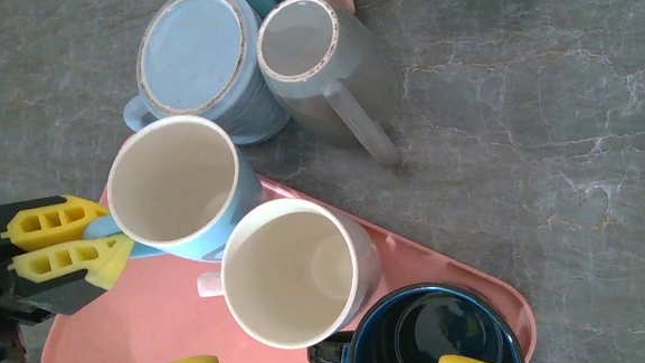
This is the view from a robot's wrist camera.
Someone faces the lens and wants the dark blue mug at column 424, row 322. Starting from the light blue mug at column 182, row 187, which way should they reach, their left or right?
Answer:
Left.
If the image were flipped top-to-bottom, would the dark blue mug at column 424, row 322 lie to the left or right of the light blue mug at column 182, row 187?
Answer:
Right.
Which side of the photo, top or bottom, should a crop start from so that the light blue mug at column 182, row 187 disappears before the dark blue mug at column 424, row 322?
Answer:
Top.
